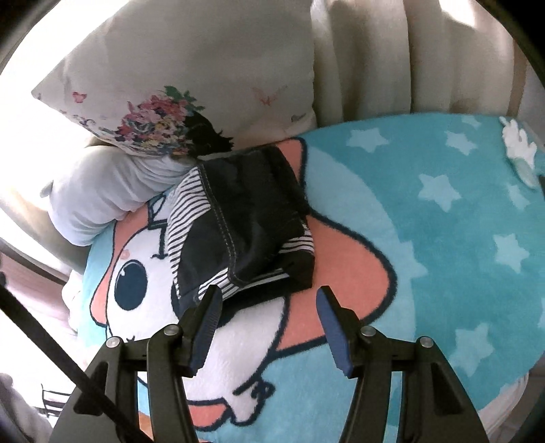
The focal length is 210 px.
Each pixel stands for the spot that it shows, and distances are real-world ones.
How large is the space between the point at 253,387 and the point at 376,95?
381 millimetres

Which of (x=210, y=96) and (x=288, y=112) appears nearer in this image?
(x=210, y=96)

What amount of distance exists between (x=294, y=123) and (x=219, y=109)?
0.105 meters

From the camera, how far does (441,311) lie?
5.06 inches

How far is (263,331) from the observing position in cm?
18.0

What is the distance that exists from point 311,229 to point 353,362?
6.19 inches

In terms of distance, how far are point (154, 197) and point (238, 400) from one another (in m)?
0.346

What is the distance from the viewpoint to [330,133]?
0.258 meters

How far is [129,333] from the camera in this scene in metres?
0.238

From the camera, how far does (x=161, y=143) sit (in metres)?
0.219

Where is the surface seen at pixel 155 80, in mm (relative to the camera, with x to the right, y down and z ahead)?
(-100, -132, 128)

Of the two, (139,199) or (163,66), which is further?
(139,199)

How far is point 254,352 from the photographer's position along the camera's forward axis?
0.173 meters

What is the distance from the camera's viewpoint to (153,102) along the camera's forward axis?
0.494 feet

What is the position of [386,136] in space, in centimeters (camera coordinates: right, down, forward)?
(15.5, -12.6, 22.6)

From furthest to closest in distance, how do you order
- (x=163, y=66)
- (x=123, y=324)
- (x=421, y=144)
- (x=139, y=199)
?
(x=139, y=199), (x=123, y=324), (x=421, y=144), (x=163, y=66)

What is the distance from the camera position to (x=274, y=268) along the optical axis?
181 millimetres

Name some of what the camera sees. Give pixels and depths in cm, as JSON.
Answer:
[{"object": "folded black-and-striped pants", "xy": [238, 225], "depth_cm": 18.1}, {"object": "pillow", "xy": [191, 78], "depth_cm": 13.8}, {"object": "cartoon blanket", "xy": [443, 239], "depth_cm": 15.4}]
